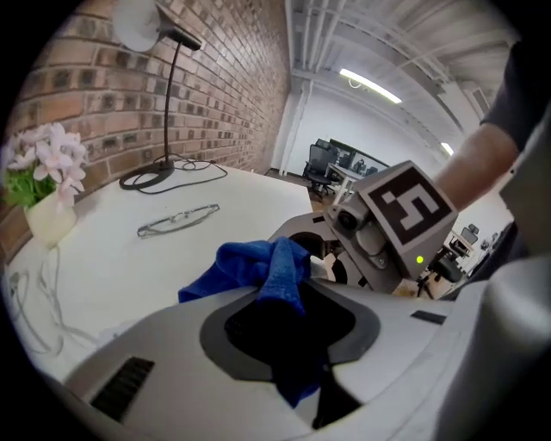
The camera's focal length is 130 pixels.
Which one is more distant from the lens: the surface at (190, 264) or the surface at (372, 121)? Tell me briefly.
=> The surface at (372, 121) is more distant.
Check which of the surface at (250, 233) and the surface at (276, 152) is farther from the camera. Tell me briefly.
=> The surface at (276, 152) is further.
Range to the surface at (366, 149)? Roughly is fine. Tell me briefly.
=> About 3.1 m from the camera.
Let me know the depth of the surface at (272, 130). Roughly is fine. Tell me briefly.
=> That's 2.3 m.
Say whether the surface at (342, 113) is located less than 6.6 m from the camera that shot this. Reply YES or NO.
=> YES
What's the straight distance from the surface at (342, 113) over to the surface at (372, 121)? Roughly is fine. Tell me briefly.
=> Approximately 0.9 m.
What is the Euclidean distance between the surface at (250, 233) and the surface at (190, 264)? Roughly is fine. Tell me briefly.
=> The distance is about 0.1 m.
